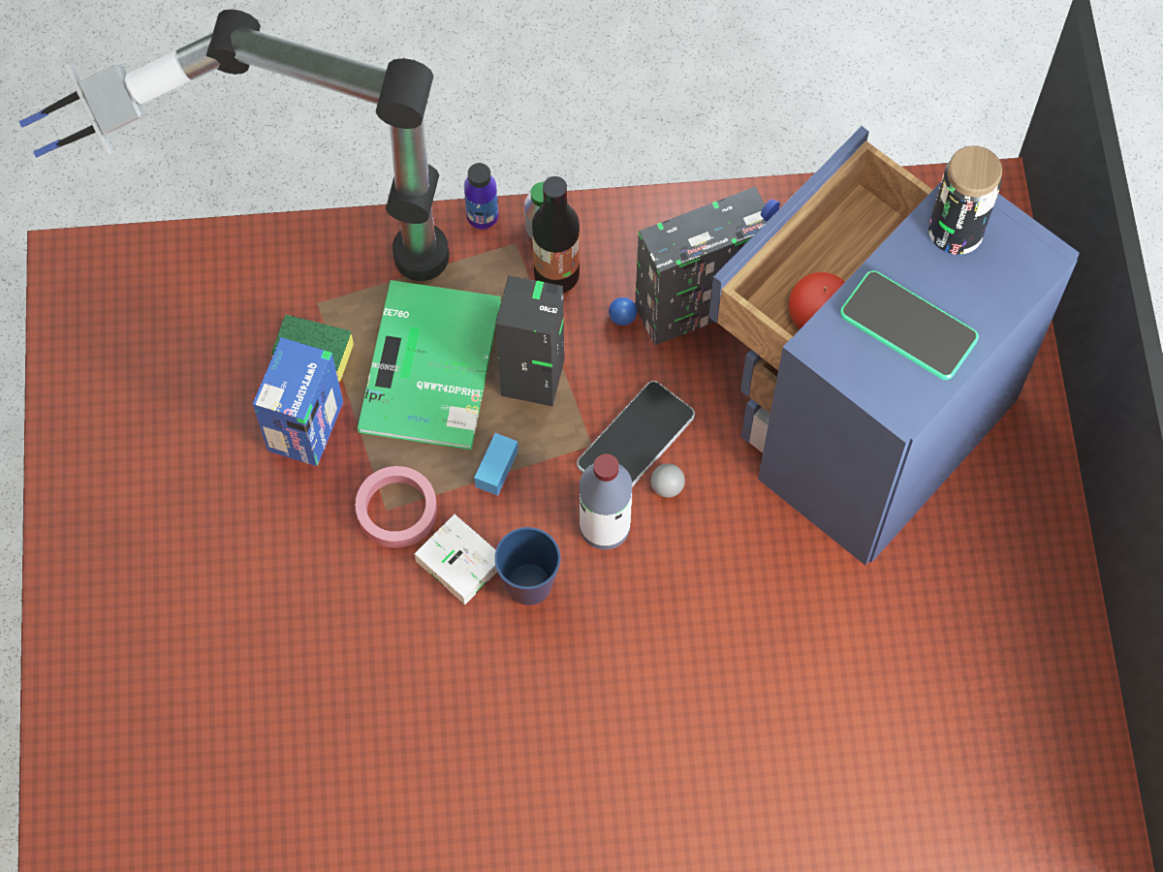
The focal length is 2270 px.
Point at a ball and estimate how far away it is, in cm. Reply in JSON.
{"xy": [668, 480], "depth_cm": 283.7}
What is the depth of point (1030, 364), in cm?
281.5
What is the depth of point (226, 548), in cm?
284.5
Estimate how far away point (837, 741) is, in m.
2.75
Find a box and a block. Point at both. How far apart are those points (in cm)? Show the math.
Box: at (458, 559), depth: about 280.9 cm
Block: at (496, 464), depth: about 285.6 cm
Offset in the image plane: about 12.6 cm
Depth offset = 285.6 - 280.9 = 4.7 cm
Distance = sqrt(offset in the image plane^2 + depth offset^2) = sqrt(12.6^2 + 4.7^2) = 13.4 cm
